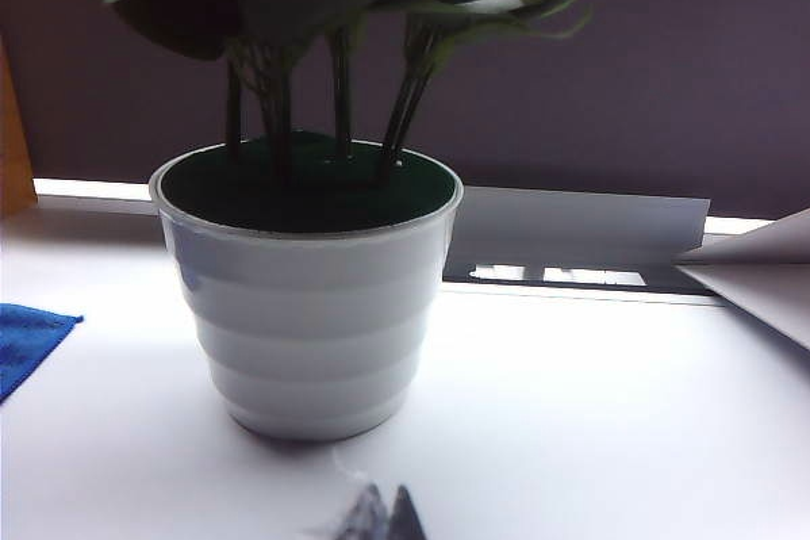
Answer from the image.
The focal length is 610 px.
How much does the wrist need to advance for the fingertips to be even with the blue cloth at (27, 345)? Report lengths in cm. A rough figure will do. About 26 cm
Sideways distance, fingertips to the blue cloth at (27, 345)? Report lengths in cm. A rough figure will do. Left by 26 cm
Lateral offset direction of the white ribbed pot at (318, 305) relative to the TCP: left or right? Left
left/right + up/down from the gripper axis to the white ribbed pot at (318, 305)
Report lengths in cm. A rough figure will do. Left by 5 cm, down by 8 cm
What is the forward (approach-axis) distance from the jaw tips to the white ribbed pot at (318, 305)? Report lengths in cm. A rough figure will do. About 18 cm
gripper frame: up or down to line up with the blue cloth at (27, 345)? Down
